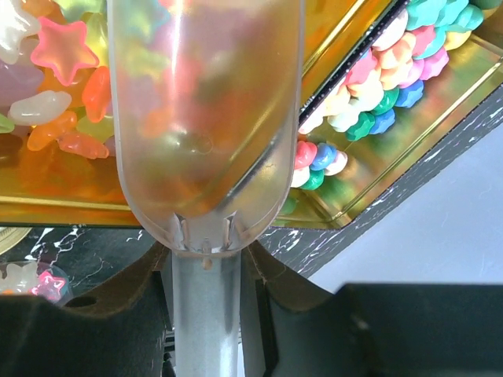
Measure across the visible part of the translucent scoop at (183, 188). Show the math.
Real span ≈ 5.6 cm
Opposite edges: (122, 188), (288, 188)
Span in the image = 288 - 122 = 166 px
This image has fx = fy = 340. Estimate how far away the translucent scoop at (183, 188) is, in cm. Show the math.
Distance = focal length · real span / span in the image = 340 · 5.6 / 166 = 11.5 cm
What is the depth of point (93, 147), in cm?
14.1
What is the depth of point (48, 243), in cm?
19.9
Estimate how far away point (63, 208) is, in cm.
11.6
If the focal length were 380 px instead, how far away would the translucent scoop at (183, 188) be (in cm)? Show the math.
Distance = focal length · real span / span in the image = 380 · 5.6 / 166 = 12.8 cm
